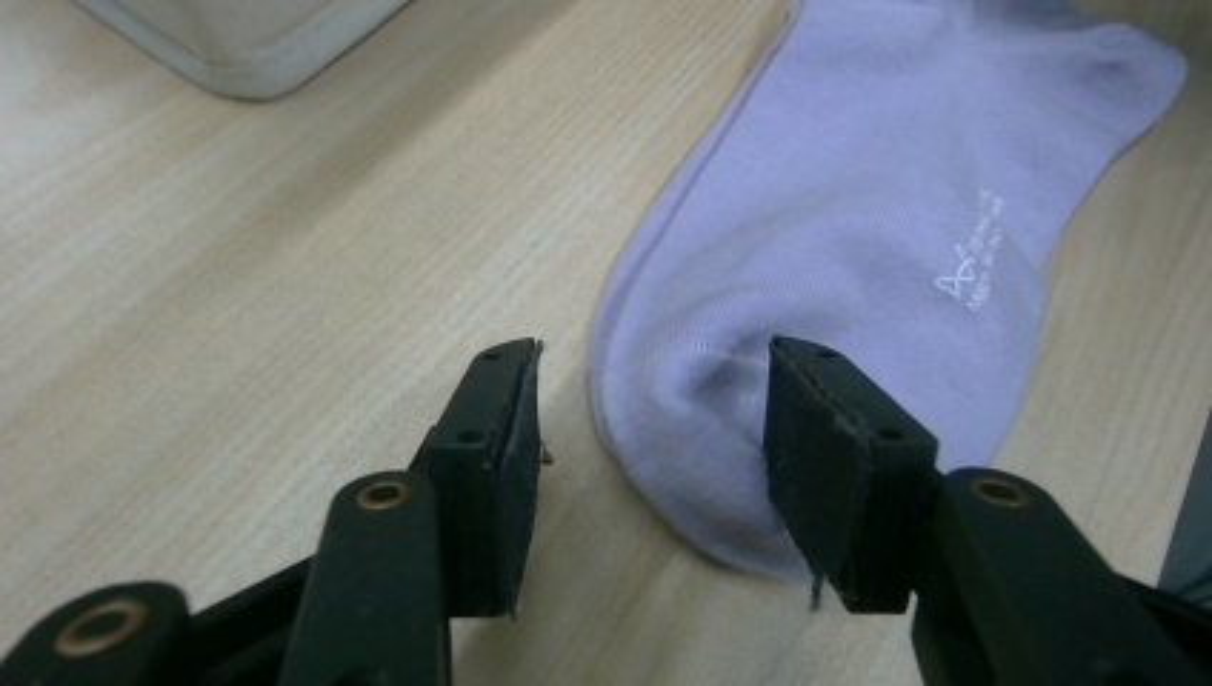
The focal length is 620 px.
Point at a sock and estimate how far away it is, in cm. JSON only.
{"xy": [861, 212], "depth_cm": 11.7}
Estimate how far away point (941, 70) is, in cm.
15.7
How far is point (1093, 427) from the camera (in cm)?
13.1
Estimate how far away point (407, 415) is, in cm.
11.5
